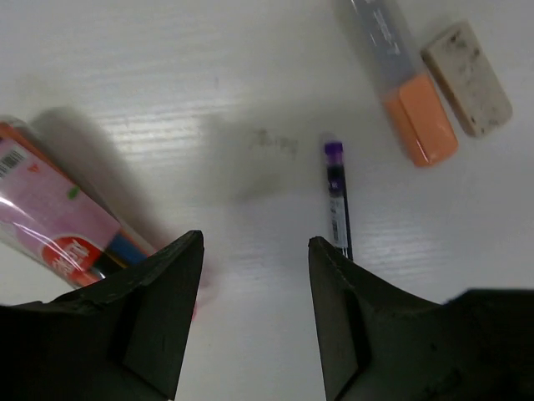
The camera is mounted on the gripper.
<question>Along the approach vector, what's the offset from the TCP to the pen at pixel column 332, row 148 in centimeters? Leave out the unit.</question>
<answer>4.8</answer>
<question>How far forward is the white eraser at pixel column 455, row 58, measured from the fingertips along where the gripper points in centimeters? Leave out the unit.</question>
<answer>6.8</answer>
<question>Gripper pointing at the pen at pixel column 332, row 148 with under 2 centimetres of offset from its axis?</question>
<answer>No.</answer>
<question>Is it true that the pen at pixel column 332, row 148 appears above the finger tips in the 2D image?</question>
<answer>Yes.</answer>
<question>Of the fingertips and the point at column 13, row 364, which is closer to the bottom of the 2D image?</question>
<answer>The point at column 13, row 364.</answer>
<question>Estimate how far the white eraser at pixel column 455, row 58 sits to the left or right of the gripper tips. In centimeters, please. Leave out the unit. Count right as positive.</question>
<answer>+9.4</answer>
